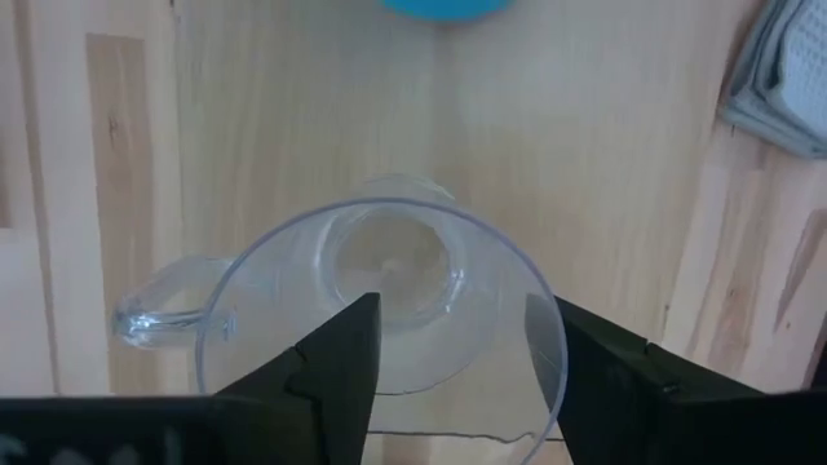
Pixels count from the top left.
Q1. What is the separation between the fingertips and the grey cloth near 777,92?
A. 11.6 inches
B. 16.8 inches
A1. A. 11.6 inches

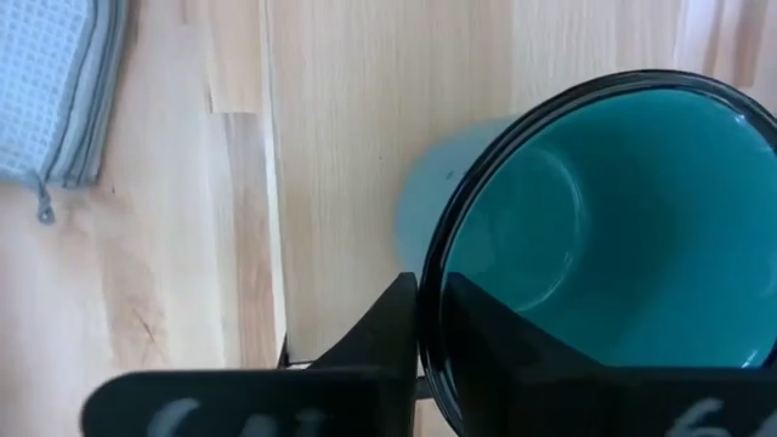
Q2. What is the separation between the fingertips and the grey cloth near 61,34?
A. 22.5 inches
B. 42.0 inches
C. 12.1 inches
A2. C. 12.1 inches

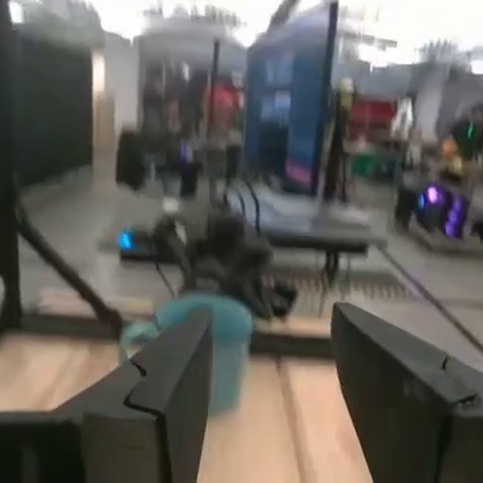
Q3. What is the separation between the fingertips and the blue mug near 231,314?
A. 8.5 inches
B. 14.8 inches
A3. B. 14.8 inches

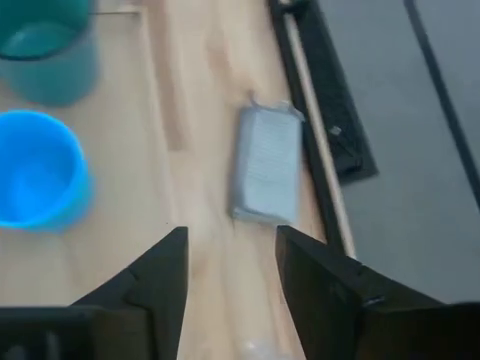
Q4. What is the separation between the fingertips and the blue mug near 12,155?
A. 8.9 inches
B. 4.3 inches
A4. A. 8.9 inches

